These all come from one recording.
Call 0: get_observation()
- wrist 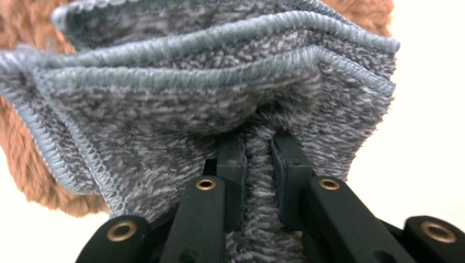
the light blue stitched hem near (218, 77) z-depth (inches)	2.9
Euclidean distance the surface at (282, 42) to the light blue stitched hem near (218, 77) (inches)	0.9
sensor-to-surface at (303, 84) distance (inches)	3.2
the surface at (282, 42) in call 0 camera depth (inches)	3.0
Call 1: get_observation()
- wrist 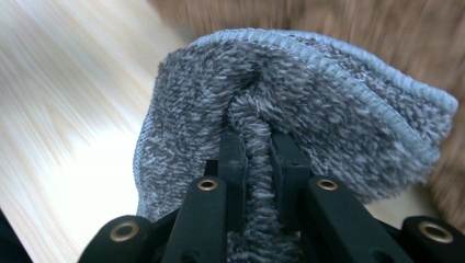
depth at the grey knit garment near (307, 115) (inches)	3.5
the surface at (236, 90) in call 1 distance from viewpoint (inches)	3.7
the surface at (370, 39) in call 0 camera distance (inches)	3.3
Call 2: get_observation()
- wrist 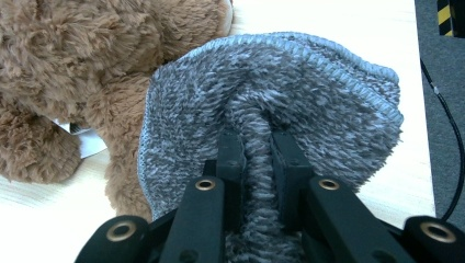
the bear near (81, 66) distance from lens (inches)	6.1
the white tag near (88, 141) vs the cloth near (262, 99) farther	white tag
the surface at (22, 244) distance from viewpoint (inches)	7.0
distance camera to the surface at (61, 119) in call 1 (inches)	7.6
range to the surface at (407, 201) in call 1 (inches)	6.1
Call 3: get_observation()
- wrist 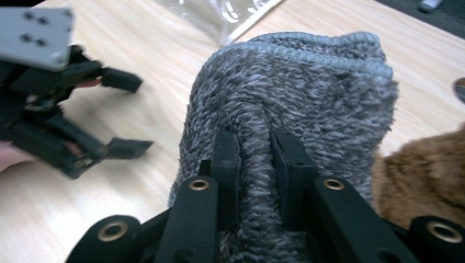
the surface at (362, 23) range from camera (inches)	13.2
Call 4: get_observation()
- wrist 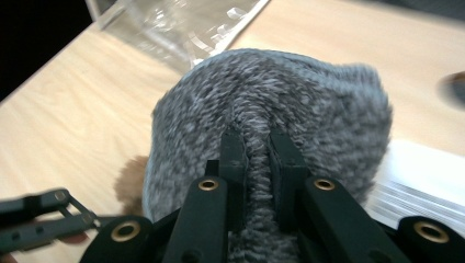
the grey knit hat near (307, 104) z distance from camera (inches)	4.4
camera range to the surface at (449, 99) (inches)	9.6
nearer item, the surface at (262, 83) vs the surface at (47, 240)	surface at (262, 83)
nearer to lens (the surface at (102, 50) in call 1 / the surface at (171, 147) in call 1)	surface at (171, 147) in call 1
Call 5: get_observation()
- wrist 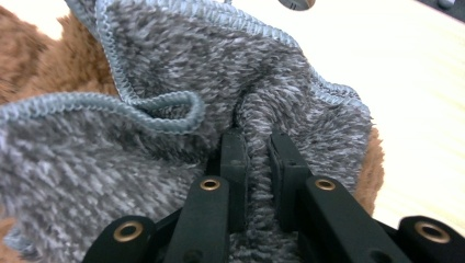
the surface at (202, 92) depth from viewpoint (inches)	4.4
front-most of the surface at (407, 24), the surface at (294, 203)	surface at (294, 203)
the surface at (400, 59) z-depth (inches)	10.6
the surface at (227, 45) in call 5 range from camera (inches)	4.2
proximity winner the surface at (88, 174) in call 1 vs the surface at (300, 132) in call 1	surface at (300, 132) in call 1
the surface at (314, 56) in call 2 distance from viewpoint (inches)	3.6
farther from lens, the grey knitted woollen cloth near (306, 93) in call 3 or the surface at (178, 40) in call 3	surface at (178, 40) in call 3
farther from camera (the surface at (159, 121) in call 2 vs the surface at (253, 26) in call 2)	surface at (253, 26) in call 2
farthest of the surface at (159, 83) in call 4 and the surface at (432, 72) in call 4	surface at (159, 83) in call 4
